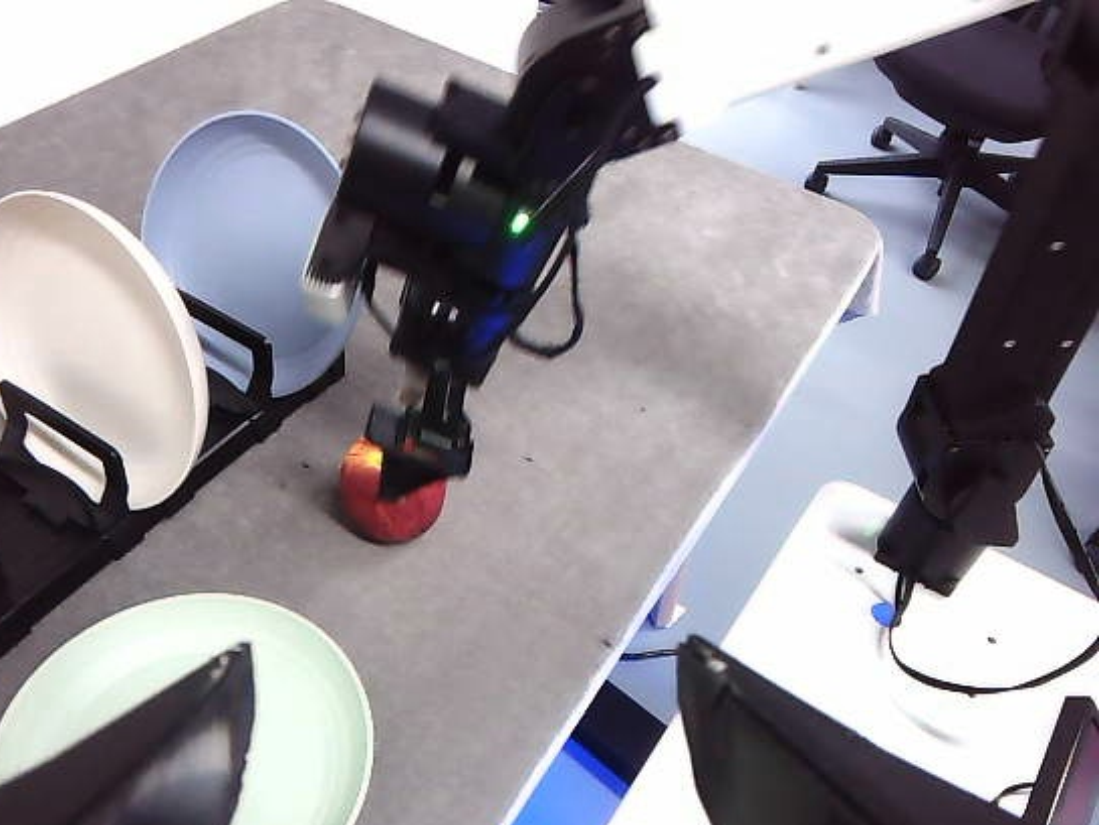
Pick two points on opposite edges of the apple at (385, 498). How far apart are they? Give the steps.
Physical span ≈ 7.0 cm
Edge pixels: (339, 474), (433, 524)
Span in pixels = sqrt((433 - 339)^2 + (524 - 474)^2) = 106 px
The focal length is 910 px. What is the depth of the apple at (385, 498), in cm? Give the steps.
Distance from the camera = focal length * physical span / span in pixels = 910 * 7.0 / 106 = 60.1 cm
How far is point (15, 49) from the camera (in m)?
0.90
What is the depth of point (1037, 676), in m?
0.59
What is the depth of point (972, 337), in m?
0.48
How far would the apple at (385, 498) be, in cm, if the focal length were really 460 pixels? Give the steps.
Distance from the camera = focal length * physical span / span in pixels = 460 * 7.0 / 106 = 30.4 cm
